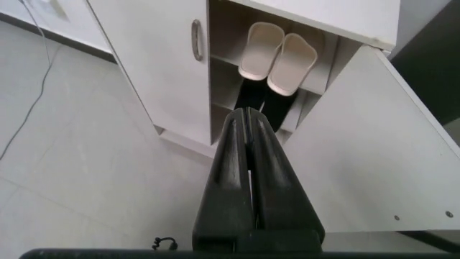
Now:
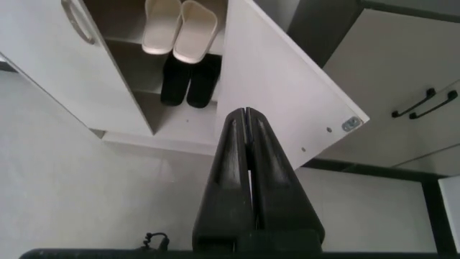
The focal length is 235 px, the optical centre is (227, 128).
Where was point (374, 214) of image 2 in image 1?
out of view
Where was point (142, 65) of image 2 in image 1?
[220, 78]
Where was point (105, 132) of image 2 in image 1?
[164, 130]
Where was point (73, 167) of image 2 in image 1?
[132, 157]
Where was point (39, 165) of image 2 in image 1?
[104, 147]
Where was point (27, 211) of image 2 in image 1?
[87, 186]
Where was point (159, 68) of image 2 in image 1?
[236, 85]
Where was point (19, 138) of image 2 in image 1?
[93, 119]
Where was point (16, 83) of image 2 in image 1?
[101, 70]
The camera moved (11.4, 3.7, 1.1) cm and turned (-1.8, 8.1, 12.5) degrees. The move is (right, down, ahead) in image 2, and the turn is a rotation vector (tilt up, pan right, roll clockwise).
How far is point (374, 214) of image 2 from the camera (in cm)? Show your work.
Same point in image 1: out of view, so can't triangulate
Estimated depth ≈ 111.2 cm
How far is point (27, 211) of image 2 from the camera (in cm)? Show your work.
Same point in image 1: (87, 186)
Lens distortion: small
Without the rotation = (87, 186) rotated by (1.8, -8.1, -12.5) degrees = (57, 219)
Disparity in x = 57 - 27 = 30 px
Pixels from centre = 57 - 227 = -170 px
Depth = (focal length × move right - pixels from centre × move ahead) / disparity = (235 × 11.4 - (-170) × 1.1) / 30 = (2679 - (-187)) / 30 = 2866 / 30 = 95.5 cm
